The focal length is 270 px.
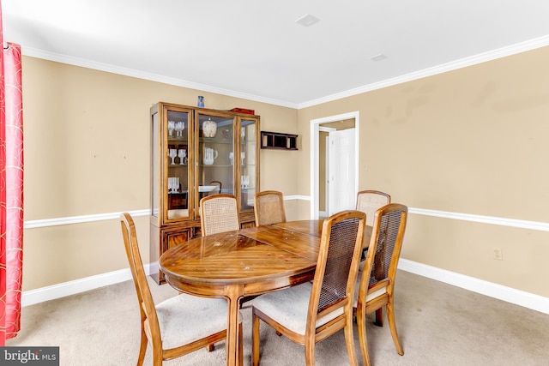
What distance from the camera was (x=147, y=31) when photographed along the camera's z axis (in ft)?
7.64

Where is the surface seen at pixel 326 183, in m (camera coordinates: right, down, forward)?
(1.20, 0.02, 6.31)

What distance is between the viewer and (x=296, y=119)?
4977 mm

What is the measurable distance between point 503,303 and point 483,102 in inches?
80.1

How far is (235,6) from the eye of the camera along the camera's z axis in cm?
198

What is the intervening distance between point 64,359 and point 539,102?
4433mm

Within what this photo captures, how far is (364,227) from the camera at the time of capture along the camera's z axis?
5.13 feet

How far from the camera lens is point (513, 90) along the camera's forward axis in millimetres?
2670

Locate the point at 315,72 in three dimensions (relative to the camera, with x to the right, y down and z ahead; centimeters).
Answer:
(50, -135, 333)

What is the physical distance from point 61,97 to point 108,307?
216cm

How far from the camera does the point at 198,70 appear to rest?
3.26 metres

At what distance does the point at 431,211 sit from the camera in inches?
129

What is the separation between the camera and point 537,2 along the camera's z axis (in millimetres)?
1933

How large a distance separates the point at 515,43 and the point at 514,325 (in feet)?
8.38

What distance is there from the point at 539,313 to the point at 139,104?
4647mm

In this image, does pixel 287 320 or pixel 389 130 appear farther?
pixel 389 130

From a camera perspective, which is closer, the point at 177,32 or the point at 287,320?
the point at 287,320

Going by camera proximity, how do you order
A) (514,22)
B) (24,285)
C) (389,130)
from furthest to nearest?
1. (389,130)
2. (24,285)
3. (514,22)

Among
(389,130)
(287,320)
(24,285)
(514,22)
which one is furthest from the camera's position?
(389,130)

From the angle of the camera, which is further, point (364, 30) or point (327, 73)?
point (327, 73)

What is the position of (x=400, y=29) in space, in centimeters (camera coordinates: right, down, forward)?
(106, -130, 231)

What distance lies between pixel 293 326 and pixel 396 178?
2.71 meters

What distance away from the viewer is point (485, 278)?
286 centimetres
